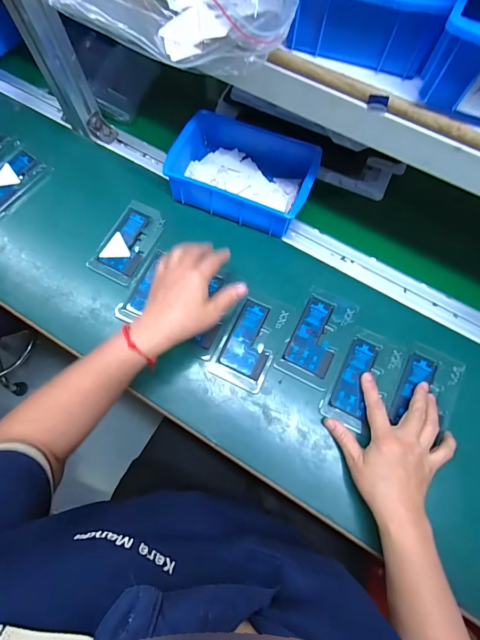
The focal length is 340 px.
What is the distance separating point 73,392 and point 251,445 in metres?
0.221

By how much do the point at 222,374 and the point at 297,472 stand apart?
15.0 cm

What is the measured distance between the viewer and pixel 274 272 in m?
0.505

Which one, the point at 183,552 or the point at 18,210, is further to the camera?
the point at 18,210

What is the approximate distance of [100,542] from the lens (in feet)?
0.761

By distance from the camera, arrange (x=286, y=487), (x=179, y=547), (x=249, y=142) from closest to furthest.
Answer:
(x=179, y=547)
(x=286, y=487)
(x=249, y=142)

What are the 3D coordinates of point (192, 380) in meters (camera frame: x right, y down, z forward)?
(-0.064, 0.079, 0.455)

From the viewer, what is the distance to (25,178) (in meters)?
0.531

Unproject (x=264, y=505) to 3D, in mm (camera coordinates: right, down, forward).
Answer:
(36, 283, 535)

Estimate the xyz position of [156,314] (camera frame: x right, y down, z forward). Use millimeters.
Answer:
(-94, -6, 384)

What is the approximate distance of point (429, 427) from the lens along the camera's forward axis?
413 millimetres

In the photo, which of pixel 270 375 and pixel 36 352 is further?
pixel 36 352

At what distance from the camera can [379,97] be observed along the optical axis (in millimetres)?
312

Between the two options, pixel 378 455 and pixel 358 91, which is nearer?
pixel 358 91

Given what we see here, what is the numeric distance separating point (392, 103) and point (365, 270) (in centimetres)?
24.3

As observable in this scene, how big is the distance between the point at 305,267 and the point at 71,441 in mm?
376

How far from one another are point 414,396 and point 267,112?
18.48 inches

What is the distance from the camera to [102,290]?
0.492 meters

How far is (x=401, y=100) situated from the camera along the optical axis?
0.306 metres

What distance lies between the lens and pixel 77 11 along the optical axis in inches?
11.06

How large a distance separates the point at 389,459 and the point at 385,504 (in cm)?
4.6

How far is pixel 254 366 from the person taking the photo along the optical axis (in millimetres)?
459

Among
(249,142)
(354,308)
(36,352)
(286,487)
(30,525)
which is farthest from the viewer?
(36,352)
